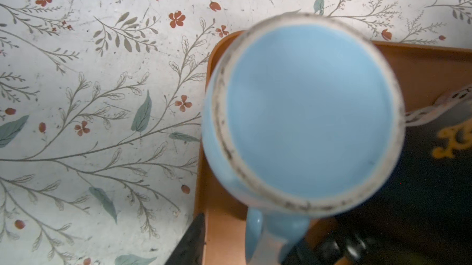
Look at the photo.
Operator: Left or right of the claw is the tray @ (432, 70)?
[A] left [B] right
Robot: B
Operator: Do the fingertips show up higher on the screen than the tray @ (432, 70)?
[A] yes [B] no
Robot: B
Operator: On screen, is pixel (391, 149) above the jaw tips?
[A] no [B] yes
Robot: B
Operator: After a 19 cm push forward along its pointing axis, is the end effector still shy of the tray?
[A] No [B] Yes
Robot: A
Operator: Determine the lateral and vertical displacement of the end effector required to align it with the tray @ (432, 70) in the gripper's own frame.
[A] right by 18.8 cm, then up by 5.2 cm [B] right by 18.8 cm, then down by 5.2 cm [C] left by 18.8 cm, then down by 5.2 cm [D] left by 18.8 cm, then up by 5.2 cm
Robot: A
